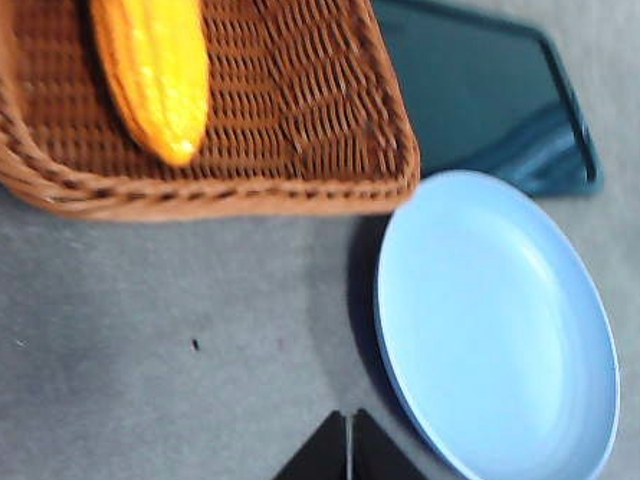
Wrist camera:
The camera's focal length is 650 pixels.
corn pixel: [148, 33]
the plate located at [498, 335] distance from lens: 41.0 centimeters.
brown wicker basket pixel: [298, 114]
